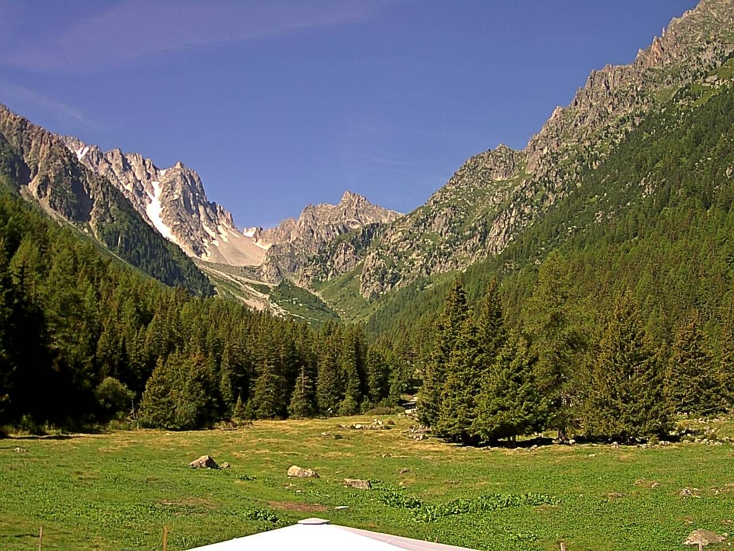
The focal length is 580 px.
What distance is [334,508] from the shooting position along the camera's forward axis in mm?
27562

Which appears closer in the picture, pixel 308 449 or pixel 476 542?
pixel 476 542

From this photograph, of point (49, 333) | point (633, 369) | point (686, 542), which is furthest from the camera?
point (49, 333)

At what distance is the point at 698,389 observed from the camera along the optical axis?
2913 inches

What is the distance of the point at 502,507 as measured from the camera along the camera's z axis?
27.4 m

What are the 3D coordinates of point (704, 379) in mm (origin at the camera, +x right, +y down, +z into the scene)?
(43249, 13338, 74375)

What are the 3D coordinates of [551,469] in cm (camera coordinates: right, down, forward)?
(1191, 1246, 3738)

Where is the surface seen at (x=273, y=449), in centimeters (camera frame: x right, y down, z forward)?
(-903, 1677, 5591)

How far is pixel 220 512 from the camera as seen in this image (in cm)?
2483

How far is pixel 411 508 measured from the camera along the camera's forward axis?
27.8 metres

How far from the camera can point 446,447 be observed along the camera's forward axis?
55.1 metres

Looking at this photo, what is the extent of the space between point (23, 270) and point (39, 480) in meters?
50.6

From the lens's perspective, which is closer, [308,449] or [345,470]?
[345,470]

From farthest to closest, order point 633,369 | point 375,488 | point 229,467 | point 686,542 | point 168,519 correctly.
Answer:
point 633,369 > point 229,467 > point 375,488 > point 168,519 > point 686,542

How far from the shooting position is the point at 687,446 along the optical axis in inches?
1740

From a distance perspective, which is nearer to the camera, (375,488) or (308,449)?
(375,488)

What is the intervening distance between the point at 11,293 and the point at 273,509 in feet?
147

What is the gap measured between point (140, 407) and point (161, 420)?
156 inches

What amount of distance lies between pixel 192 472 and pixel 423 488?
14.6 meters

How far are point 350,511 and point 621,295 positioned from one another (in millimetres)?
38031

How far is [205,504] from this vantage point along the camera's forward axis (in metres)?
26.5

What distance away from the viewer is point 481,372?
2256 inches

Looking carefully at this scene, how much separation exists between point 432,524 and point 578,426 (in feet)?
116
